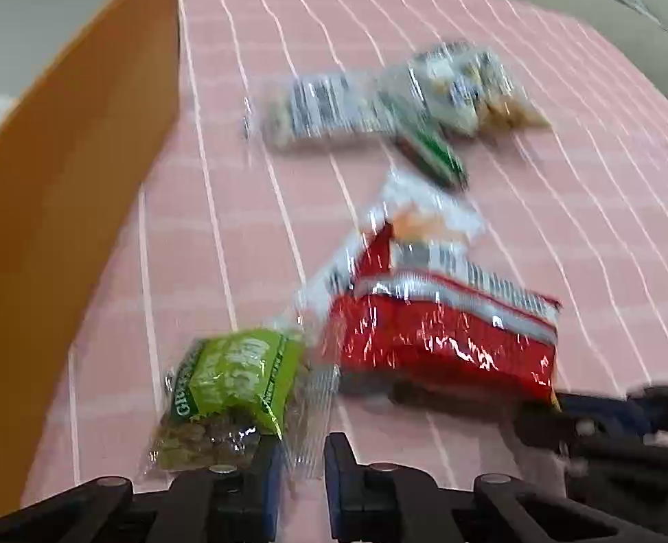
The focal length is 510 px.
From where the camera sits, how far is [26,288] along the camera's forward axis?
15.4cm

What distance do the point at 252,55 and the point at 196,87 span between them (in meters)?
0.062

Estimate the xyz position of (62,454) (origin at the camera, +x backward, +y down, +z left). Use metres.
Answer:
(-0.177, 0.072, 0.110)

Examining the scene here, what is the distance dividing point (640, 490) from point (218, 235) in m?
0.218

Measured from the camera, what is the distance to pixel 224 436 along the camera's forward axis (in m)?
0.153

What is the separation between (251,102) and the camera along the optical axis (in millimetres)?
329

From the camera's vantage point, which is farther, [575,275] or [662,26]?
[662,26]

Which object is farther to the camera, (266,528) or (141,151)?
(141,151)

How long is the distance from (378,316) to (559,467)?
118mm

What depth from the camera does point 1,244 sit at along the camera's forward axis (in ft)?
0.437

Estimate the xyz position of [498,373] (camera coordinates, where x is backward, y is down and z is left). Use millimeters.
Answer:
(-188, 38, -64)

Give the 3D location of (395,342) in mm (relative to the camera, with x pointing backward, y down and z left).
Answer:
(-191, 26, -23)

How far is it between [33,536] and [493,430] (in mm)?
201

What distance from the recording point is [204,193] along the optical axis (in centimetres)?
27.3

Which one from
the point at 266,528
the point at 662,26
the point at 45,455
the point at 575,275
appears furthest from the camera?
the point at 662,26

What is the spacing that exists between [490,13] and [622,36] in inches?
15.56

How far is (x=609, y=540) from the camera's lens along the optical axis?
0.065 metres

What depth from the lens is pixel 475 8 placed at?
1.691 feet

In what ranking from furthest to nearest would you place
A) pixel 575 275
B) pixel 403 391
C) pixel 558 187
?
pixel 558 187, pixel 575 275, pixel 403 391

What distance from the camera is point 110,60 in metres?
0.186

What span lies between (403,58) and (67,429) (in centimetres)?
36.9

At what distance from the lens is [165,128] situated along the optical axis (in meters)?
0.284
